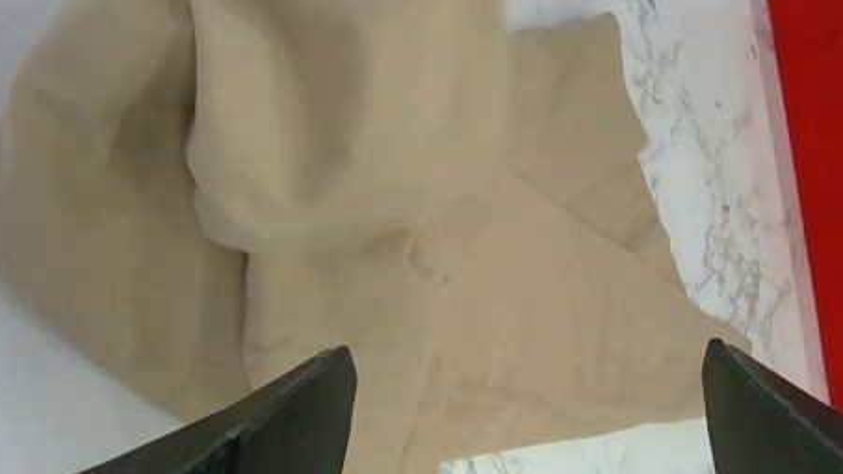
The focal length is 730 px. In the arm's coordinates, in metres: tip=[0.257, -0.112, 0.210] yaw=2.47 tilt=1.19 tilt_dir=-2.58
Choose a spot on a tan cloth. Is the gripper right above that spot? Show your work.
Tan cloth: pixel (268, 151)
Spot straight below the gripper: (224, 386)
Gap right in the image ~ -0.015 m (measured parallel to the ground, though from here the point appears right of the landing spot)
Gap up in the image ~ 0.076 m
Image right, in the arm's axes = (cos(yaw), sin(yaw)) = (cos(2.47), sin(2.47)) = (-0.783, 0.622)
Image up, in the arm's axes = (-sin(yaw), cos(yaw)) = (-0.622, -0.783)
Move = gap right * image right + gap up * image up = -0.015 * (-0.783, 0.622) + 0.076 * (-0.622, -0.783) = (-0.036, -0.069) m
New position = tip + move = (0.257, -0.112) + (-0.036, -0.069) = (0.221, -0.181) m
Length of the move = sqrt((-0.036)**2 + (-0.069)**2) = 0.078 m
Lined up (within 0.02 m)? 0.078 >= 0.02, so no
